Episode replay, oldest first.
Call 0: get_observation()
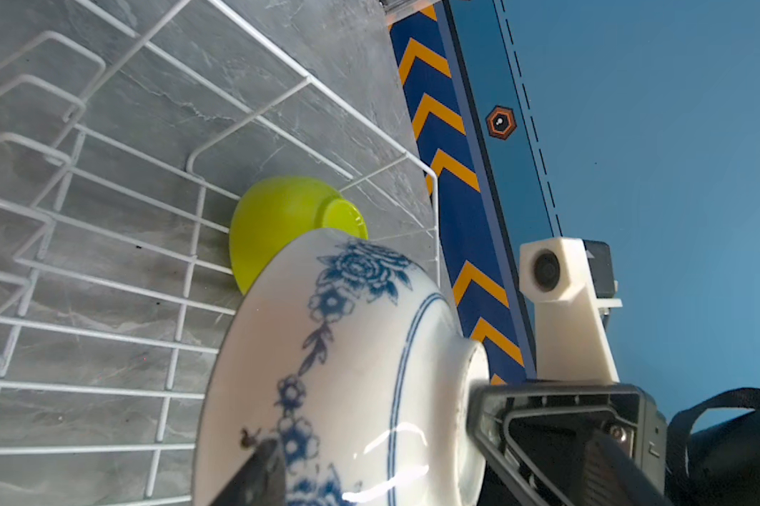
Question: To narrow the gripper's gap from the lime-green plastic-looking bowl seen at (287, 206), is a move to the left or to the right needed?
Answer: left

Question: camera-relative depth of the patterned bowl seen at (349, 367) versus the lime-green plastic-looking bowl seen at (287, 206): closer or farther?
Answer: closer

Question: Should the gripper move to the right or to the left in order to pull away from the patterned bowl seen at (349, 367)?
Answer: right

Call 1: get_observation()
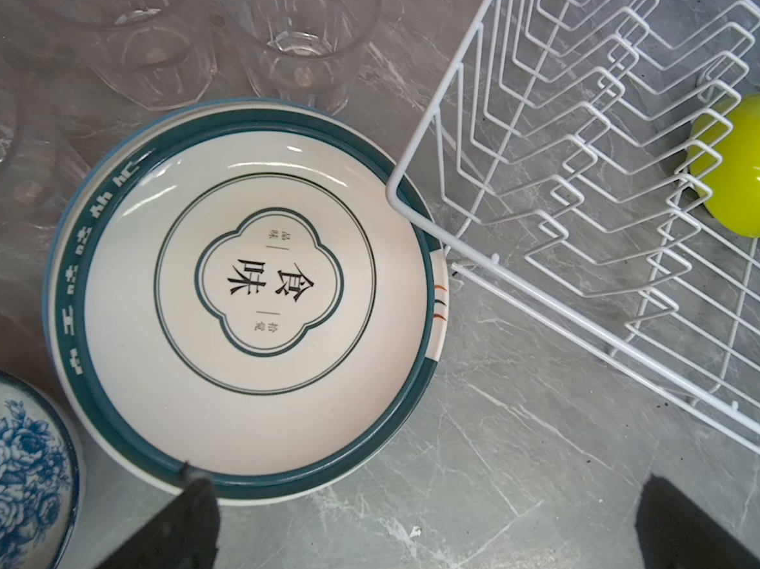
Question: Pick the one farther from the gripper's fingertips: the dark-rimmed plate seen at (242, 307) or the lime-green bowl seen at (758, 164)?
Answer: the lime-green bowl

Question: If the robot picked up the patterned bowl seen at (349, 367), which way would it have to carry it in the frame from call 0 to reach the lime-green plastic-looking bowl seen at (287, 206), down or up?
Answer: up

